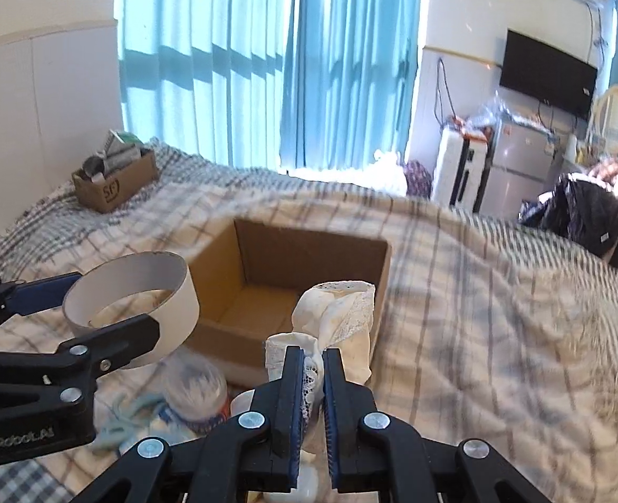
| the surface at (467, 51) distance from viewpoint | 185.3 centimetres |
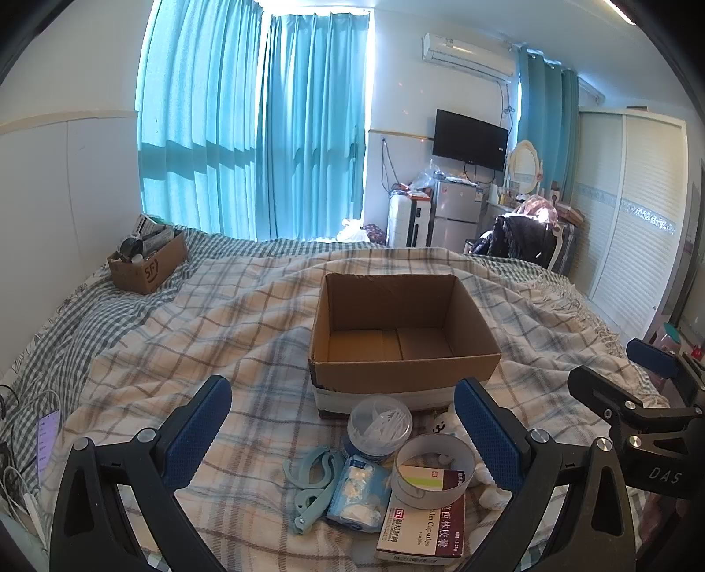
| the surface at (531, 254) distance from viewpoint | 133.9 centimetres |
